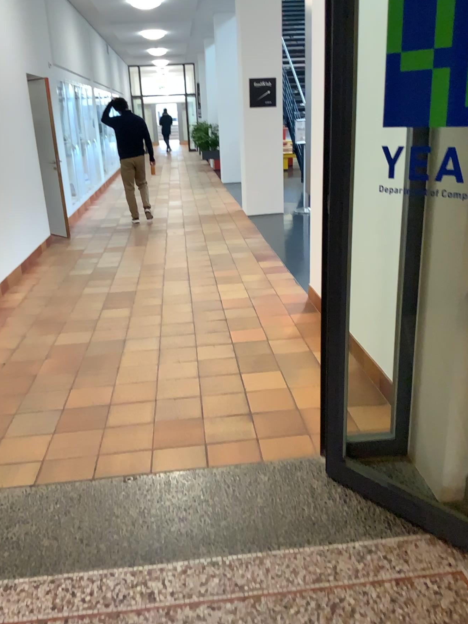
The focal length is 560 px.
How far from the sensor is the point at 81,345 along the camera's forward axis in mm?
3985

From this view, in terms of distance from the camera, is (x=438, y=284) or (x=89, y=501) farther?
(x=89, y=501)

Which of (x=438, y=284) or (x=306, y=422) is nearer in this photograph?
(x=438, y=284)

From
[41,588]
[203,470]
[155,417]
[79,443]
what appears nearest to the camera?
[41,588]

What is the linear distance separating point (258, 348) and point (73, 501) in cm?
176

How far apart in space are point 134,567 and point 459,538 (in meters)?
1.14

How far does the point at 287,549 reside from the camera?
2.04 meters

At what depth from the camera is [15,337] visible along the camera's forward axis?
419cm

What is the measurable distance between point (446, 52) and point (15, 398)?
9.12ft

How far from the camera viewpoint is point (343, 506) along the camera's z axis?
88.3 inches

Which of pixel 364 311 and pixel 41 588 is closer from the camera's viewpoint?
pixel 41 588

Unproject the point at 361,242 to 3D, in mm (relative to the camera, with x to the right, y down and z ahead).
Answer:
(747, -406, 3282)

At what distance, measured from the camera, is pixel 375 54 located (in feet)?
9.26

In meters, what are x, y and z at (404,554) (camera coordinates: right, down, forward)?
(0.60, 0.85, 1.99)

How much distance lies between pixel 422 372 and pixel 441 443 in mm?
303

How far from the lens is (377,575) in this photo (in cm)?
191

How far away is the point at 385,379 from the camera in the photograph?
127 inches

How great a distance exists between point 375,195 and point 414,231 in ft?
3.38

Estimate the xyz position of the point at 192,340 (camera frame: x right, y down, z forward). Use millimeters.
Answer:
(-292, 200, 3971)

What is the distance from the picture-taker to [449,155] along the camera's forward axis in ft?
5.52

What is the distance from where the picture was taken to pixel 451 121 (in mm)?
1655

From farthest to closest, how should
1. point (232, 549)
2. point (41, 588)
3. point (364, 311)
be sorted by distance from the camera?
1. point (364, 311)
2. point (232, 549)
3. point (41, 588)

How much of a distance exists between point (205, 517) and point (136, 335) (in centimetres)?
209
